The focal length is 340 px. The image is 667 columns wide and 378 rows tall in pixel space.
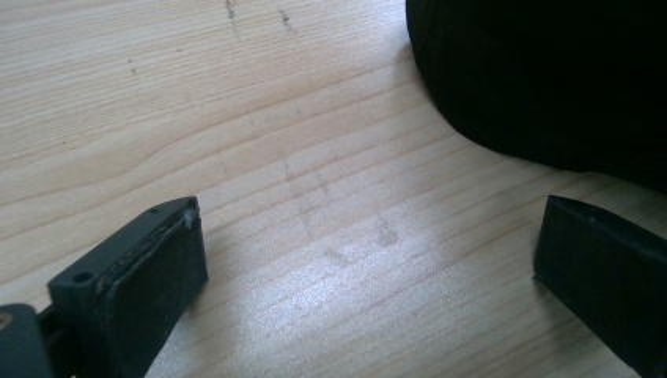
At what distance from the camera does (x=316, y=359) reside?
3.42 inches

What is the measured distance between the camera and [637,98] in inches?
3.26

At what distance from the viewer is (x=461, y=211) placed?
0.104m

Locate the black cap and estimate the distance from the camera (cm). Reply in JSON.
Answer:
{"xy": [551, 77], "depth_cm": 9.1}

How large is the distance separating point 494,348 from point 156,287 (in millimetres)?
82

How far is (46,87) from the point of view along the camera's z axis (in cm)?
12.9

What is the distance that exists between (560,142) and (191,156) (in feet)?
0.384

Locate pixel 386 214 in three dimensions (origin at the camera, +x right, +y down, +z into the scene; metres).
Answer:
(0.016, 0.008, 0.104)

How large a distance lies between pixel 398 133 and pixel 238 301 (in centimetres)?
7.4

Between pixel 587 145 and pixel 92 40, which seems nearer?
pixel 587 145

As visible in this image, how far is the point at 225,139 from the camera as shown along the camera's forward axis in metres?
0.117

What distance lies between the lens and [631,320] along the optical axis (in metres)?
0.064

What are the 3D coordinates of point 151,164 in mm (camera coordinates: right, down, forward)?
(-61, -8, 113)

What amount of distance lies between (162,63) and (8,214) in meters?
0.072

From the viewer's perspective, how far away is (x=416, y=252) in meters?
0.099

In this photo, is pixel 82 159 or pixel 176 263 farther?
pixel 82 159

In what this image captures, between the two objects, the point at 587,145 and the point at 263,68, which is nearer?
the point at 587,145

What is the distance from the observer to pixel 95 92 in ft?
0.419
